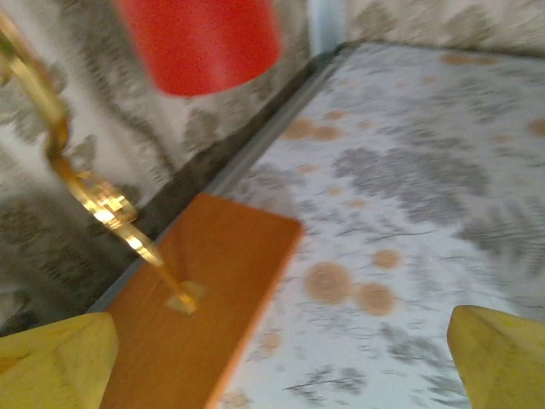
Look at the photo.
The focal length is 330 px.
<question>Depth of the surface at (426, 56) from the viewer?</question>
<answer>~49.4 centimetres</answer>
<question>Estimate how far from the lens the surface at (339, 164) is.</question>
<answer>~37.1 centimetres</answer>
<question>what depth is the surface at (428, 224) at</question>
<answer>~30.2 centimetres</answer>
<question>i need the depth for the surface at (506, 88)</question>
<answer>~41.4 centimetres</answer>
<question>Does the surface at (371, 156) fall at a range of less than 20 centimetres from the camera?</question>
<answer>No</answer>
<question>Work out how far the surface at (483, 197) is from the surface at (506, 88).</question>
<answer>~19.8 centimetres</answer>
